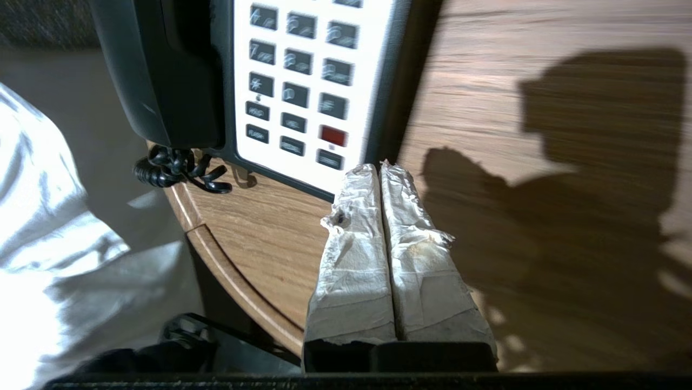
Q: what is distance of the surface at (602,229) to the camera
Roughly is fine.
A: 0.16 m
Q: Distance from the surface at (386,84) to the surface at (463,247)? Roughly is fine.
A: 0.10 m
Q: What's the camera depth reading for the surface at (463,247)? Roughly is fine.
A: 0.19 m
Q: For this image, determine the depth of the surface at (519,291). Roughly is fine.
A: 0.18 m
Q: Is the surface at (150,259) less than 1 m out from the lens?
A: yes
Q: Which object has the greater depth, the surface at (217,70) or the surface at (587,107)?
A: the surface at (217,70)
